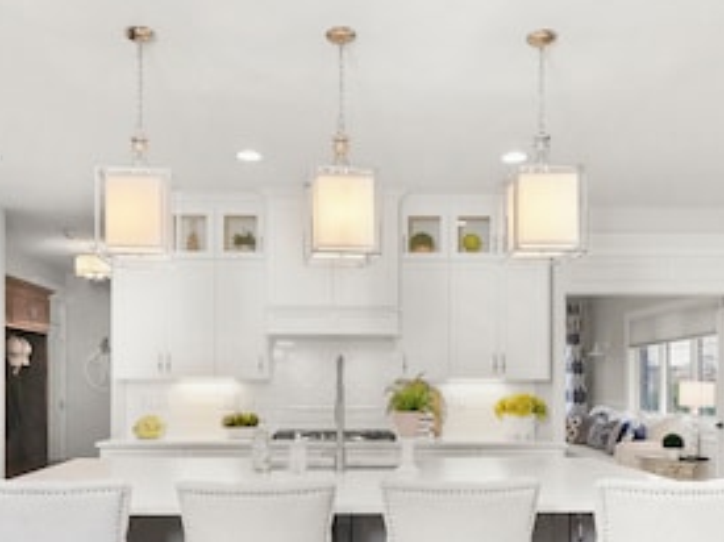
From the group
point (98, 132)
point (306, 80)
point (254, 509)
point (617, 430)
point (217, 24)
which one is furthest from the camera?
point (617, 430)

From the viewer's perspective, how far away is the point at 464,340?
5766 millimetres

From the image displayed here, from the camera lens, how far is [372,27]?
10.2 feet

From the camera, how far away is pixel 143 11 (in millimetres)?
2985

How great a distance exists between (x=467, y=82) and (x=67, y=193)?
3167 mm

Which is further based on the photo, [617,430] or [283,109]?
[617,430]

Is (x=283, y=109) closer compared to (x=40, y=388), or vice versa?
(x=283, y=109)

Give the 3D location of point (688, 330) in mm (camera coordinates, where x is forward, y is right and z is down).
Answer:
(8465, 3413, 648)

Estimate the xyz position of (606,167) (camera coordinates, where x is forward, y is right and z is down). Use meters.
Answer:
(5.03, 1.48, -0.60)

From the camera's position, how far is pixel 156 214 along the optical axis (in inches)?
120

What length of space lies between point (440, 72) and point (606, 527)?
2081 mm

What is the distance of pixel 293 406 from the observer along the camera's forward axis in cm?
583

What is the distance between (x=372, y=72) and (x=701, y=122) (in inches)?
69.9

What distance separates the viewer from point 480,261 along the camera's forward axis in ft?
19.1

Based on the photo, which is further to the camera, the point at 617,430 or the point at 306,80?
the point at 617,430

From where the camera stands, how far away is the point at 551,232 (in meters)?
3.04

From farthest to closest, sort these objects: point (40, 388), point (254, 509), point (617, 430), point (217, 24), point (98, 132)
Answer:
1. point (617, 430)
2. point (40, 388)
3. point (98, 132)
4. point (217, 24)
5. point (254, 509)

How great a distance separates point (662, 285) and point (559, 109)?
268cm

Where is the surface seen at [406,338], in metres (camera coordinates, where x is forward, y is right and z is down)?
(5.80, 0.32, 0.50)

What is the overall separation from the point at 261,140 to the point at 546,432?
9.69 ft

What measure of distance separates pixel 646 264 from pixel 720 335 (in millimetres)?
1476

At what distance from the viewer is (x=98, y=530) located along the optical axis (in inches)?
84.9

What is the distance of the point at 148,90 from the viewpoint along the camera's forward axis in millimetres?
3759
